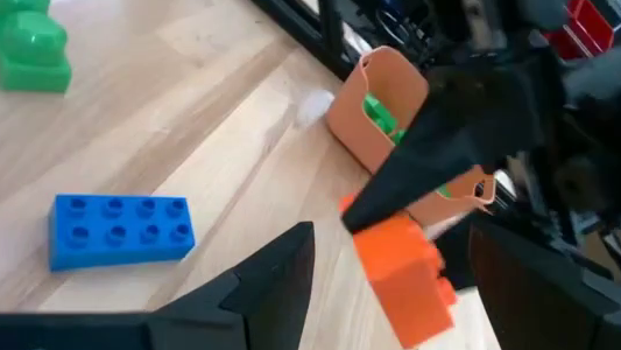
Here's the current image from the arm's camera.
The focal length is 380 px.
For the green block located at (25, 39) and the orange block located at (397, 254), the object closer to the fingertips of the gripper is the orange block.
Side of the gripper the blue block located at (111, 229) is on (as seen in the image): left
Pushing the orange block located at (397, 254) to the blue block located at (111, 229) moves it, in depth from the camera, farther
